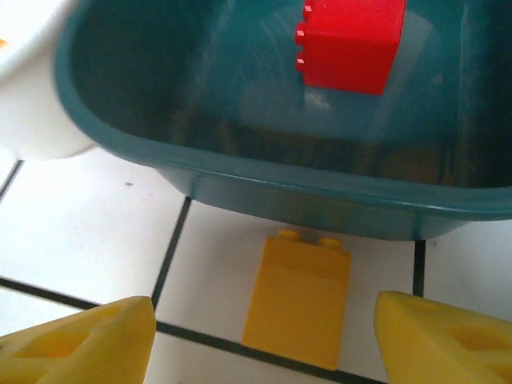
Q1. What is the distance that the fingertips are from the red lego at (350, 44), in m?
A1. Around 0.111 m.

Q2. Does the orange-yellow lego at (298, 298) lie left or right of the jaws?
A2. Right.

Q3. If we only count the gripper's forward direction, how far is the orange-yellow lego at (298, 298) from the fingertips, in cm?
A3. Around 1.3 cm.

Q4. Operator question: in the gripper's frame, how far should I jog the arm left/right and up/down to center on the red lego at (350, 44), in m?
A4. Right 0.037 m, then up 0.070 m.

